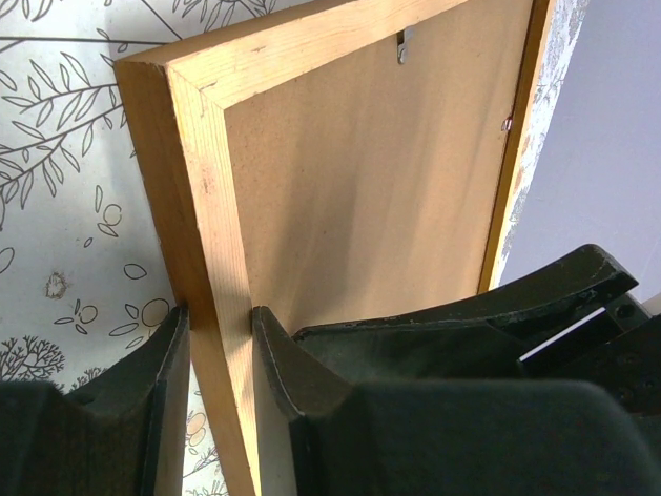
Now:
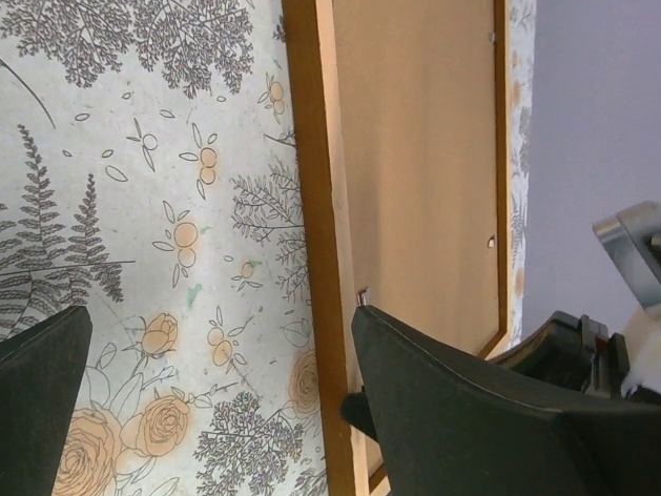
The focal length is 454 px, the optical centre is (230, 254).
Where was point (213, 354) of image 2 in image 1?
out of view
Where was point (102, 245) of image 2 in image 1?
out of view
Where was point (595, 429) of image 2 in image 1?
on the gripper
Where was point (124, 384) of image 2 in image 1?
out of view
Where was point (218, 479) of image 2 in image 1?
out of view
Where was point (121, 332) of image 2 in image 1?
out of view
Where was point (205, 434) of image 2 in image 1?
out of view
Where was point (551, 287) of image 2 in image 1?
hidden
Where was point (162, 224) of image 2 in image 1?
out of view
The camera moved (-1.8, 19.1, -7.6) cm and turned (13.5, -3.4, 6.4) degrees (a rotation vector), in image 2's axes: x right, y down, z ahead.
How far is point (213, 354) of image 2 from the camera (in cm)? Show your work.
In image 1: out of view, so can't triangulate
Depth ≈ 21.2 cm
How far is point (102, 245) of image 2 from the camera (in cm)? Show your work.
In image 1: out of view, so can't triangulate
Depth ≈ 16.9 cm
